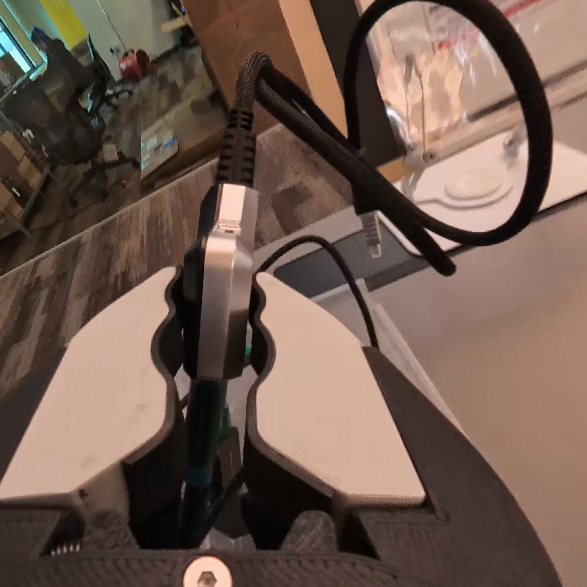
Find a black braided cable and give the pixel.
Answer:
(530, 114)

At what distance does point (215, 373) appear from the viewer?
108mm

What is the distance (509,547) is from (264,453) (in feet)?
0.12

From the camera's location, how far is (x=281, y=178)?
2.27 metres

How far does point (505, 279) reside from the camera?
470 millimetres

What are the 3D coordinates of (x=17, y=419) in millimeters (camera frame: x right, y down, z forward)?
(-52, 24, 67)

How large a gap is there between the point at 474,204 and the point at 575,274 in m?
0.14

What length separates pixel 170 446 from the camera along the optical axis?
0.07m

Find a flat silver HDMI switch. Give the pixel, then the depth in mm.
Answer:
(220, 306), 106 mm

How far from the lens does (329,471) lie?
68mm

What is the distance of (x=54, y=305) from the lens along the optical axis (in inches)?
86.69

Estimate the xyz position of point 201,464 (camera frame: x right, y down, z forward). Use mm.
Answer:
(-28, 49, 112)

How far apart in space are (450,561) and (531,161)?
0.19 metres

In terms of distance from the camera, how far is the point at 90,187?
341.5cm

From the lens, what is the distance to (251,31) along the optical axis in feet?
7.81
